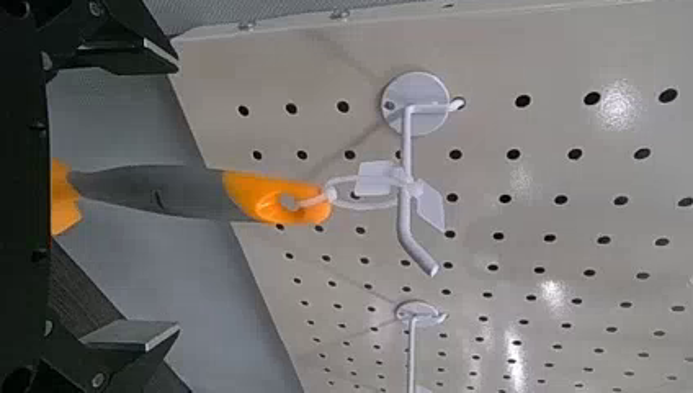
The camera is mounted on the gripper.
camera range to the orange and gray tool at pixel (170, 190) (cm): 14
